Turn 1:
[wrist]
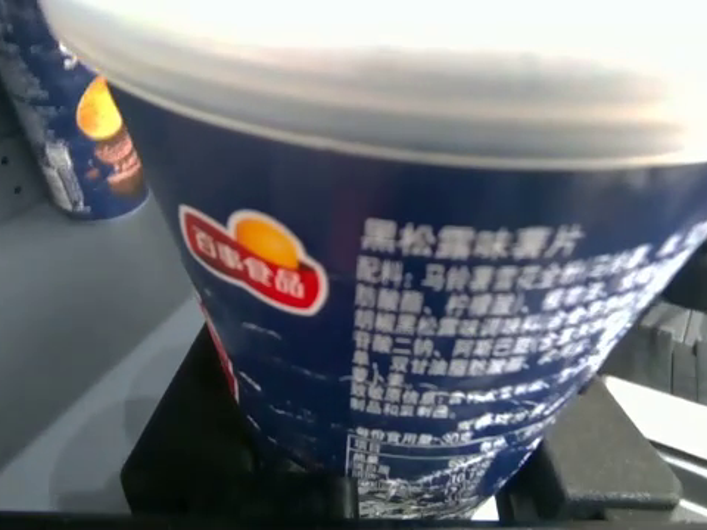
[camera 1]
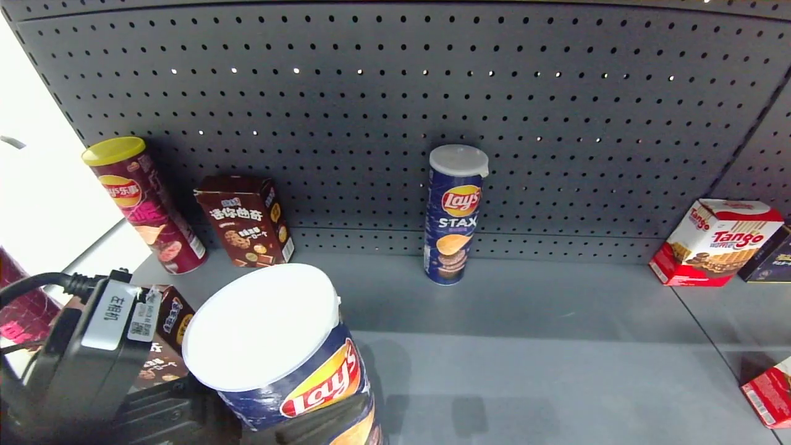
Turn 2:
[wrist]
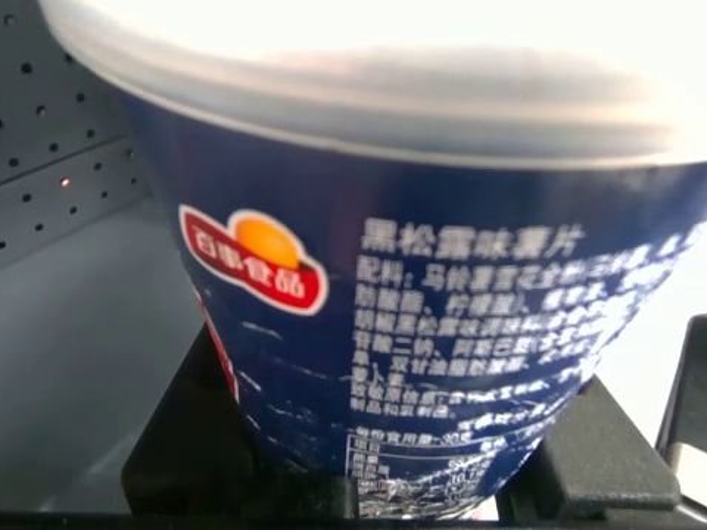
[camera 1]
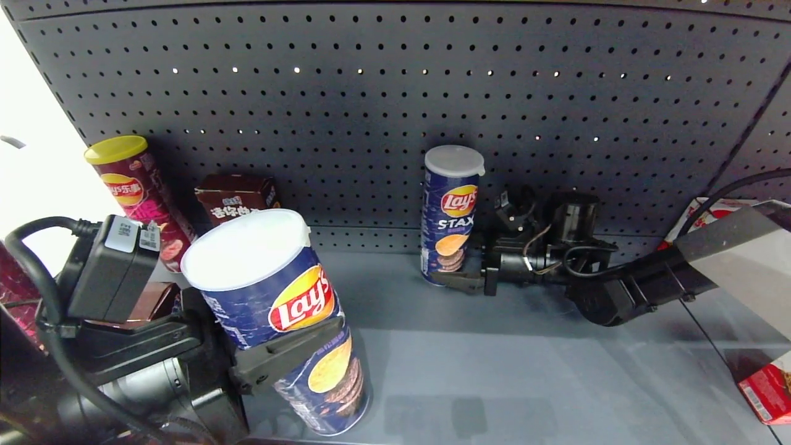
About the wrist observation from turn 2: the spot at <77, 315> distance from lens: 269 mm
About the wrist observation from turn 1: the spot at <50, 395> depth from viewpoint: 235 mm
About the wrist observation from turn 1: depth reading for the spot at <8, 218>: 322 mm
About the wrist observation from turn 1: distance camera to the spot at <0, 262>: 295 mm
